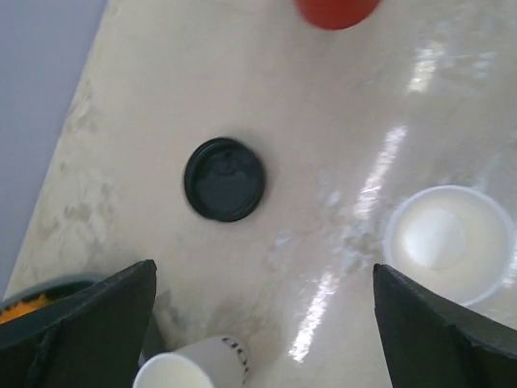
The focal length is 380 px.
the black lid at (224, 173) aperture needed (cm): 9.4
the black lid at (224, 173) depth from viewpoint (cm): 42.4
